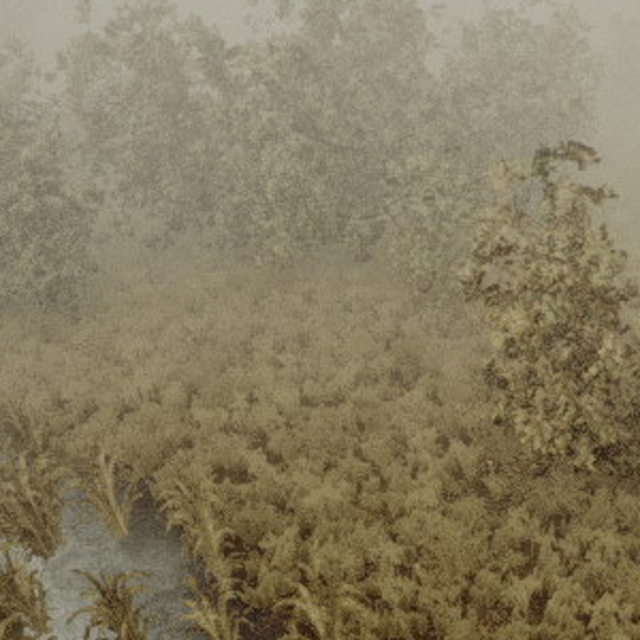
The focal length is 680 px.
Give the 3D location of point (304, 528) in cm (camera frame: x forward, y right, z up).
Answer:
(967, -19, -273)

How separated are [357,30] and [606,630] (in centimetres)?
1289

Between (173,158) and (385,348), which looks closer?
(385,348)

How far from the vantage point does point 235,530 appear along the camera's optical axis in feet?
30.6

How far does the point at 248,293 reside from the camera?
15.6m

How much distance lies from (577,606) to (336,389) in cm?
526

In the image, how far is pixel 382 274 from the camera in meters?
15.0

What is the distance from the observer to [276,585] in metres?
8.74

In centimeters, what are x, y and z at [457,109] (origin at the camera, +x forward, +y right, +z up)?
(1490, 313, 481)

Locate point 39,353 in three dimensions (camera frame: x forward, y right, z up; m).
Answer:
(15.08, -5.96, -0.60)

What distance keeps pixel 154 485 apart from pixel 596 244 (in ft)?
23.4

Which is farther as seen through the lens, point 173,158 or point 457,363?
point 173,158

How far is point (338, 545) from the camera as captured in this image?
8.84 metres

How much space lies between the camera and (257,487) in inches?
395

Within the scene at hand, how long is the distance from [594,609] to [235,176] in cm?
1164

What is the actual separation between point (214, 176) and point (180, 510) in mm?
9890

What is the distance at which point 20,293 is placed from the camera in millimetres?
15323

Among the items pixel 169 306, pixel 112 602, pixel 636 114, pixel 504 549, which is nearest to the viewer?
pixel 112 602

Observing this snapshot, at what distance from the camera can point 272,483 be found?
995cm

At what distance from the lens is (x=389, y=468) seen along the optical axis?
988 cm

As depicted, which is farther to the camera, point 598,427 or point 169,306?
point 169,306

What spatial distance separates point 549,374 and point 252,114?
29.4 feet

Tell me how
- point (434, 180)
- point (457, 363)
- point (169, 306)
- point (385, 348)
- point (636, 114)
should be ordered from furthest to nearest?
point (636, 114) → point (169, 306) → point (385, 348) → point (434, 180) → point (457, 363)
